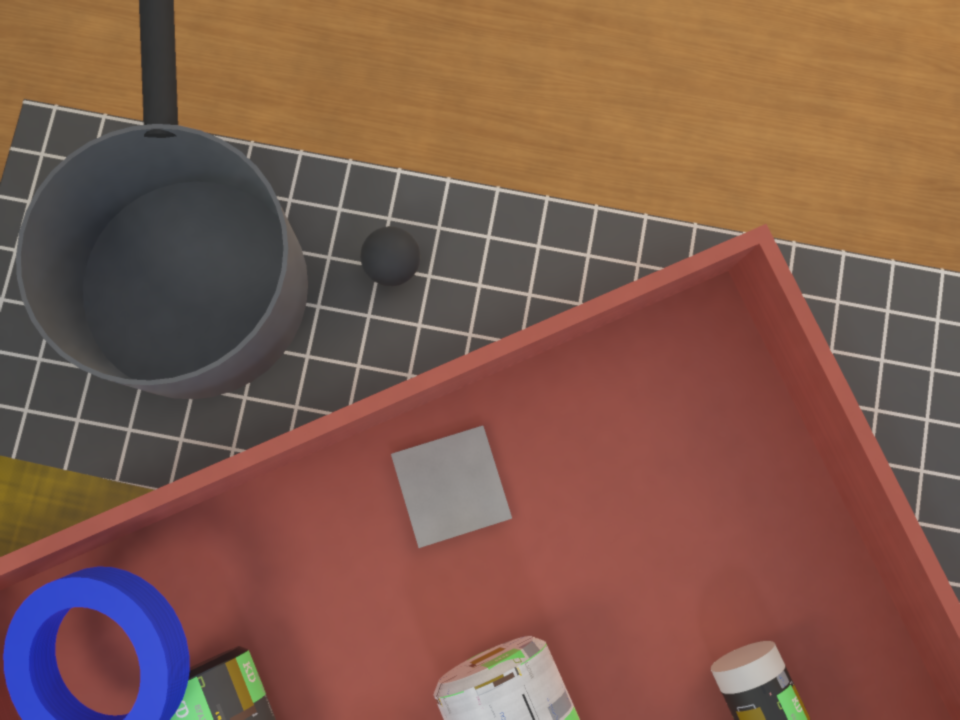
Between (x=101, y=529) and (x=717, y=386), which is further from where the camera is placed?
(x=717, y=386)

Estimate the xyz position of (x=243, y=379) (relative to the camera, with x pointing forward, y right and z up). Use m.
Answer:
(0.646, -0.165, -0.014)

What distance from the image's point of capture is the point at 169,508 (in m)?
0.61

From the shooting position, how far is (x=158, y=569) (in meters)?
0.64

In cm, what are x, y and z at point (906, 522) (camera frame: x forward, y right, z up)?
(58.8, 27.0, -10.3)

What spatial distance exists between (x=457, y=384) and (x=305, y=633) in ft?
0.66

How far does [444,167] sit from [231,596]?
971 mm

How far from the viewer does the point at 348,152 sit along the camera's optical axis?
1.48 meters

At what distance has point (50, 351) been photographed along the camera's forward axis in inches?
26.29

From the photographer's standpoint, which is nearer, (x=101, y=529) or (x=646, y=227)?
(x=101, y=529)

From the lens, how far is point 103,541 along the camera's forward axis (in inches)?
24.63

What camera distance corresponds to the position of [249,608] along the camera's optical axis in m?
0.64

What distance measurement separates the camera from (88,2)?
151.2 centimetres

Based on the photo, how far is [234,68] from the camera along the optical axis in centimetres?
150.0

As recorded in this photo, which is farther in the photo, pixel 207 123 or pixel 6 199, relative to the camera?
pixel 207 123

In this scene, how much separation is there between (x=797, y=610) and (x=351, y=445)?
334 millimetres

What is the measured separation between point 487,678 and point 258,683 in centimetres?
15.3
